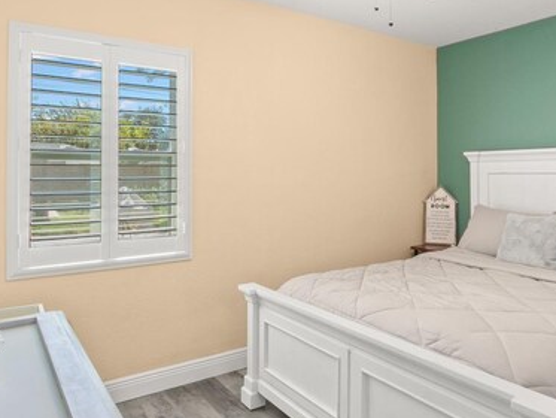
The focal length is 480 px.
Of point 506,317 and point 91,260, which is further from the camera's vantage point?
point 91,260

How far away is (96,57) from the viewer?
2887mm

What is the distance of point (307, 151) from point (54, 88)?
180cm

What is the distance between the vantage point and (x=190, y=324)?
10.9ft

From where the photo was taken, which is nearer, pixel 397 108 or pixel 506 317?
pixel 506 317

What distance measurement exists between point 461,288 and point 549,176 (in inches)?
65.0

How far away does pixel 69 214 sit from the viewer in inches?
114

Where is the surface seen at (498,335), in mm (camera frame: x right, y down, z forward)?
(864, 489, 1865)

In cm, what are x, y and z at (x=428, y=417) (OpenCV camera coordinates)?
(58, 79, 186)

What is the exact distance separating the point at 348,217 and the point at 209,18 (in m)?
1.89

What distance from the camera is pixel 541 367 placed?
1640 millimetres

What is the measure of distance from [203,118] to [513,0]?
7.71 ft

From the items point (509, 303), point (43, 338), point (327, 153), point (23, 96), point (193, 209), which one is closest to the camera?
point (43, 338)

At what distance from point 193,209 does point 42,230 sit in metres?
0.88

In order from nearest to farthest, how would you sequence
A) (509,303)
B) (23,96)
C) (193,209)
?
(509,303) < (23,96) < (193,209)

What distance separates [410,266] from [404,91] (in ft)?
6.07

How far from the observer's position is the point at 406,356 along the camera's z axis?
1.89m

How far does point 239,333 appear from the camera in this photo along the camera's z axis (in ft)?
11.5

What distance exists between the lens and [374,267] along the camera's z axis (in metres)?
3.14

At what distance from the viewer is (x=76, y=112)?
9.39ft

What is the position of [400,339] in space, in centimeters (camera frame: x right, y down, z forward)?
(52, 54, 203)

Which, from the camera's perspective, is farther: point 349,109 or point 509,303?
point 349,109

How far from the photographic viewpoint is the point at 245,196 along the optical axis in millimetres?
3486
